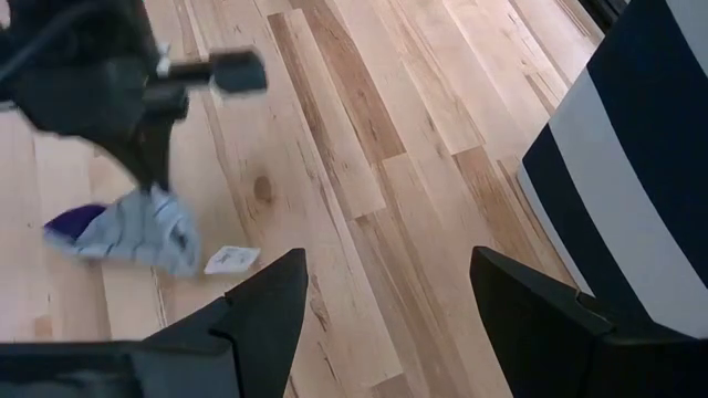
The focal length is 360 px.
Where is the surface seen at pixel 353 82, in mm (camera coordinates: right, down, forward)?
(-9, -136, 417)

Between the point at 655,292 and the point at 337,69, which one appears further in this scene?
the point at 337,69

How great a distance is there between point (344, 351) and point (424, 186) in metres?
0.18

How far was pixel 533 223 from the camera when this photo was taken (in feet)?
1.23

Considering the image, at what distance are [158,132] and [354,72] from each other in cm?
24.6

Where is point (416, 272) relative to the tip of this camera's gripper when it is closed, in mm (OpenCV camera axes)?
(42, 51, 232)

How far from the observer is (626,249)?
25.8cm

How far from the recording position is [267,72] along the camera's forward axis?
1.356ft

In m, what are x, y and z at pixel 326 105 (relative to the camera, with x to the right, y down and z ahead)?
(-0.038, -0.105, 0.403)

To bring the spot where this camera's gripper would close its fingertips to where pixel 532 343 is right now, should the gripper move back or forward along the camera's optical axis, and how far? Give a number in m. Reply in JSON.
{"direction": "back", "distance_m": 0.035}

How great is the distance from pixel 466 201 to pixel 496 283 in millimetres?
295

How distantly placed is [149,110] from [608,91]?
293 mm

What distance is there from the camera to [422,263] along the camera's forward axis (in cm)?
34.5

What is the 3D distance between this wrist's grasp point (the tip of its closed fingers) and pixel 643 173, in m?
0.20

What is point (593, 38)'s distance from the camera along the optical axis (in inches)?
18.57

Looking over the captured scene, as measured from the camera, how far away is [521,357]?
7.9 cm

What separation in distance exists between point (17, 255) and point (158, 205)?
0.18m

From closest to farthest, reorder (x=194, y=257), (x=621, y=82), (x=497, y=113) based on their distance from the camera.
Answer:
(x=621, y=82) < (x=194, y=257) < (x=497, y=113)

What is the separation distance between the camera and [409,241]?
13.86 inches

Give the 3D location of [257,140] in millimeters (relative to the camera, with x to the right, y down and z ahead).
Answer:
(-110, -62, 381)

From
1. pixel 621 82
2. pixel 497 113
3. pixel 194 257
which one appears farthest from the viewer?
pixel 497 113

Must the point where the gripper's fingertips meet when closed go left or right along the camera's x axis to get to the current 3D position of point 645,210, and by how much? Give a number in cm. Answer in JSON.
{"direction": "right", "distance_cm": 17.0}

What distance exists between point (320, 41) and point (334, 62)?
0.119 ft

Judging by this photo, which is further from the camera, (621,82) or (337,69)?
(337,69)

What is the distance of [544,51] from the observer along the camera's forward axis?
1.498 feet

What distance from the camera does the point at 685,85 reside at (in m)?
0.17
